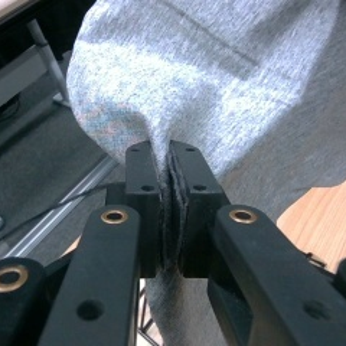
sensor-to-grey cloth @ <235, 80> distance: 143 millimeters.
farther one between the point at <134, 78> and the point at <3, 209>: The point at <3, 209>.
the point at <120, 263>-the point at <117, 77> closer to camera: The point at <120, 263>.
